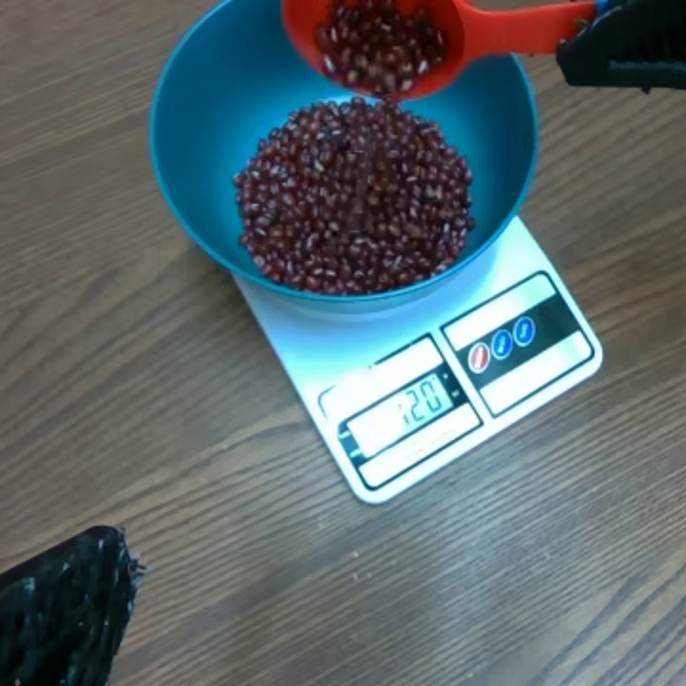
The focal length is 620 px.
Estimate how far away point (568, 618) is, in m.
0.310
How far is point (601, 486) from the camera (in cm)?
33.0
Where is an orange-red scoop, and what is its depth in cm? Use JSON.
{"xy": [528, 31], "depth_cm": 20.3}
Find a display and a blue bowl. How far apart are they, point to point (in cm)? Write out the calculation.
Display: at (422, 401), depth ≈ 32.0 cm
Blue bowl: at (239, 79), depth ≈ 30.7 cm
Offset in the image plane ≈ 18.5 cm
Depth offset = 32.0 - 30.7 = 1.3 cm
Distance = sqrt(offset in the image plane^2 + depth offset^2) = sqrt(18.5^2 + 1.3^2) = 18.5 cm
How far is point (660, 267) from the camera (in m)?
0.368
